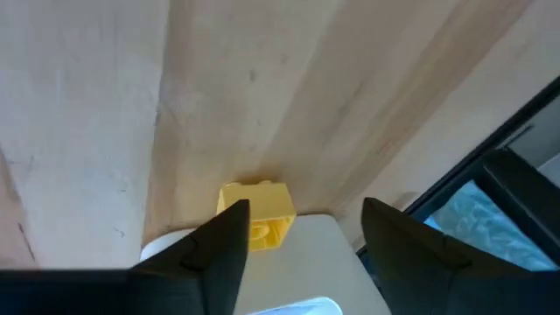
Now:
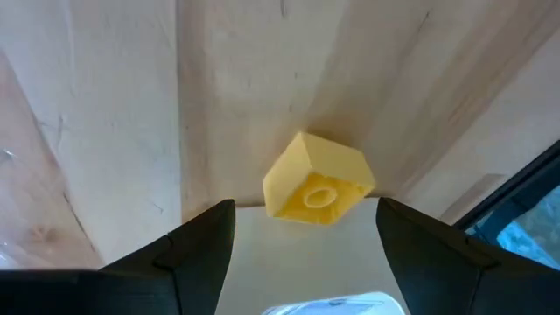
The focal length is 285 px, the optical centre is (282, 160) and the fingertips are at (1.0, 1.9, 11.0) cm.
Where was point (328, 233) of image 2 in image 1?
[272, 255]
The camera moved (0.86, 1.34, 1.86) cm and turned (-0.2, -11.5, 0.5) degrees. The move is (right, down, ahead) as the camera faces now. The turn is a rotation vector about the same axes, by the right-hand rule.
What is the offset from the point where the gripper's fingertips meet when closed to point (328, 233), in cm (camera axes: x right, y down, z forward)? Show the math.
In image 1: (272, 255)
Lens distortion: small, but the point shifts too little to triangulate reliably
Depth by eye ≈ 13.3 cm
Right of the camera = (x − centre x) × depth / focal length = (328 − 282) × 13.3 / 285 = 2.1 cm
Down from the camera = (y − centre y) × depth / focal length = (233 − 160) × 13.3 / 285 = 3.4 cm
From the fingertips = (right, down, depth) − fingertips = (2.1, 3.4, 13.3) − (1.0, 1.9, 11.0) = (1.1, 1.5, 2.3) cm
Between the fingers? no
